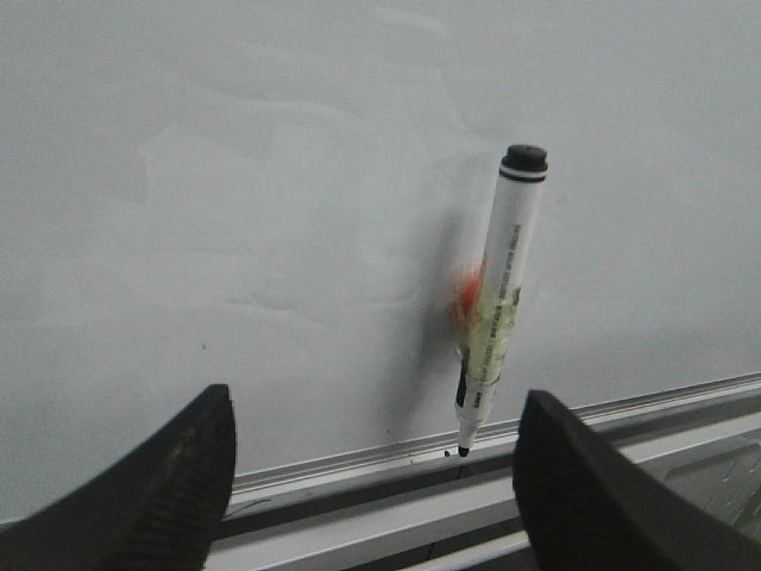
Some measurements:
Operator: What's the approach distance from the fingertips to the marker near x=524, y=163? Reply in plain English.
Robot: Roughly 9 cm.
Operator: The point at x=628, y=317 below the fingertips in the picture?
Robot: No.
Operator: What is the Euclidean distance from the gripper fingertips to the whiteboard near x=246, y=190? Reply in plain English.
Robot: roughly 8 cm
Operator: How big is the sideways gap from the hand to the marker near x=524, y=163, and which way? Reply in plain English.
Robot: Just about 5 cm right.
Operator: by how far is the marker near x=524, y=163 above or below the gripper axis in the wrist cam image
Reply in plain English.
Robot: Approximately 4 cm up.
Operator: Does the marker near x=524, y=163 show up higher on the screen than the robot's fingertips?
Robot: Yes.
